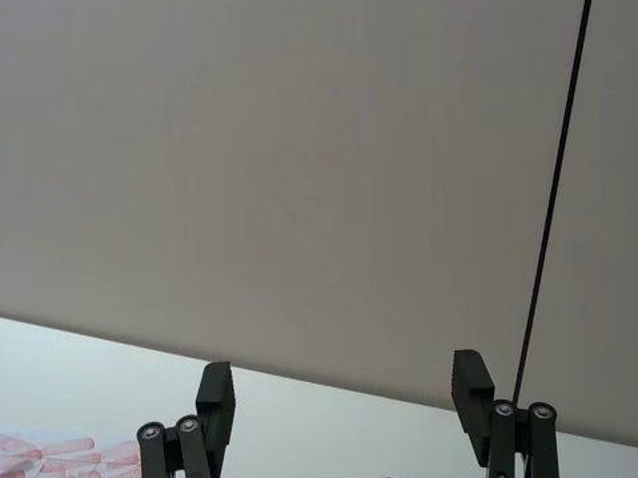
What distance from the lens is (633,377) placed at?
15.46 inches

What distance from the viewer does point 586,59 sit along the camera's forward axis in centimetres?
32.1

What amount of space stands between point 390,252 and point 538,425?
28.9 centimetres

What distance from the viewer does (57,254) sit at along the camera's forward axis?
55.5 centimetres

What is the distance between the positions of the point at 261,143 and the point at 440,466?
0.938 ft

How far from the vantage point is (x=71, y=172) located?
1.657 feet

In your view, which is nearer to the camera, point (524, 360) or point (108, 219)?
point (524, 360)

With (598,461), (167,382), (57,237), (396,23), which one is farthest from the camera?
(57,237)

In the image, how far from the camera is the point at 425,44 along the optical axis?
0.351 metres

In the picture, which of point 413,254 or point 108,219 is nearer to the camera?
point 413,254

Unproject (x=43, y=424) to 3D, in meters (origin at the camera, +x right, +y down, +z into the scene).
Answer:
(-0.227, 0.153, 0.433)

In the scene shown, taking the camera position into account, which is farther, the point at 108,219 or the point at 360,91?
the point at 108,219

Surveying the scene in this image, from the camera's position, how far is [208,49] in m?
0.407

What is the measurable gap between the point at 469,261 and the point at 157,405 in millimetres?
288

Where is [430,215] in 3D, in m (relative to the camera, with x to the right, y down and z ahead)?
(0.085, -0.018, 0.397)

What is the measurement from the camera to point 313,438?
0.421m

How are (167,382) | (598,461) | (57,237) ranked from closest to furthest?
(598,461)
(167,382)
(57,237)

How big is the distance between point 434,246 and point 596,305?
124mm

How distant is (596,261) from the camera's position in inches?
14.48

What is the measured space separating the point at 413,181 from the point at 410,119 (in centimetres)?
4.7

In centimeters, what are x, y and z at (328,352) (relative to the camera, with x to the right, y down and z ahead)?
(0.9, 10.4, 48.0)

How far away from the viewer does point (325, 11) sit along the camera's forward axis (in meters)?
0.365

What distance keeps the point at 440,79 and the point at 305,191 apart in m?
0.136
